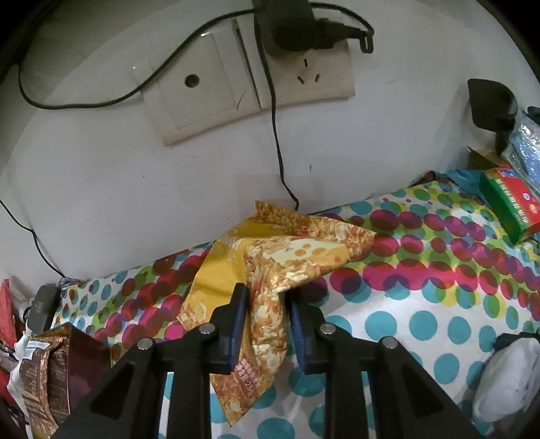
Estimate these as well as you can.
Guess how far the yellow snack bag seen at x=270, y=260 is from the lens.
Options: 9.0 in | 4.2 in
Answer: 4.2 in
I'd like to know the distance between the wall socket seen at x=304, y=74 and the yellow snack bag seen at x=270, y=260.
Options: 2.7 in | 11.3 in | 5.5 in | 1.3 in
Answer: 5.5 in
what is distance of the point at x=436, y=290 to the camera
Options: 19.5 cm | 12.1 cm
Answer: 12.1 cm
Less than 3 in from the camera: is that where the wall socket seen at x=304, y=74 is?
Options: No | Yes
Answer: No
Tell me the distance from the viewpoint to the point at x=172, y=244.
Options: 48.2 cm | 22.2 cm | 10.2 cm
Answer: 22.2 cm
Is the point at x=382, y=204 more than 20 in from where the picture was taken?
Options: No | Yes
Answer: No
